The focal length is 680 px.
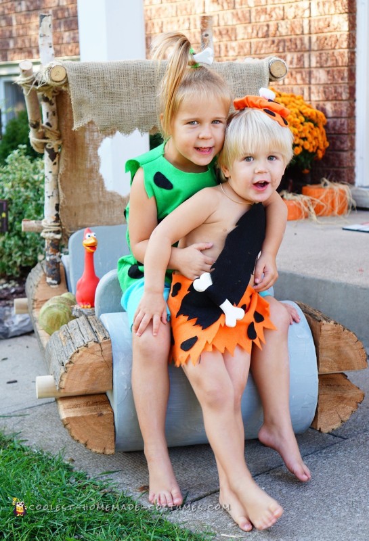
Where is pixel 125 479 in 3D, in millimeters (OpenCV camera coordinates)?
(-207, 735, 2383)

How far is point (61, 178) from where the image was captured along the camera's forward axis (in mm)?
3779

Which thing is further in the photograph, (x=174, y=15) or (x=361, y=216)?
(x=174, y=15)

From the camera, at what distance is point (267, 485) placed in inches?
90.7

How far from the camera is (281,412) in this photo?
2.35m

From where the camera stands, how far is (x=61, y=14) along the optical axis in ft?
27.1

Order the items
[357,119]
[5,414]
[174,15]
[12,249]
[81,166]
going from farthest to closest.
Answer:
[174,15] > [357,119] > [12,249] > [81,166] > [5,414]

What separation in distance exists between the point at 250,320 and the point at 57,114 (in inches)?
73.0

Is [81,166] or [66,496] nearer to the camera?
[66,496]

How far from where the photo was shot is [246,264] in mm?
2350

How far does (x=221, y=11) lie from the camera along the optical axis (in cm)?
671

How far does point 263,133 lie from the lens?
2.27 m

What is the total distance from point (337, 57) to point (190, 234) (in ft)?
13.3

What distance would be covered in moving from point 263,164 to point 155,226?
1.59ft

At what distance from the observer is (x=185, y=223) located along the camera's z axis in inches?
91.8

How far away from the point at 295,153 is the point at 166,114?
345 cm

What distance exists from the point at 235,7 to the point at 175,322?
513cm

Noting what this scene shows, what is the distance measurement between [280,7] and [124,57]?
208 centimetres

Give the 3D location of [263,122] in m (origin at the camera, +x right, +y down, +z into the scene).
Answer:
(0.26, -0.50, 2.29)

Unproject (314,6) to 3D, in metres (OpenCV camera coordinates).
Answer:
(1.13, -2.30, 5.92)

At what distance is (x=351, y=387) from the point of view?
2.62 metres

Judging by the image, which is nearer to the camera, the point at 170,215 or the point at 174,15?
the point at 170,215

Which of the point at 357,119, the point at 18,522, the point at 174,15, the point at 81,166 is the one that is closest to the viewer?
the point at 18,522
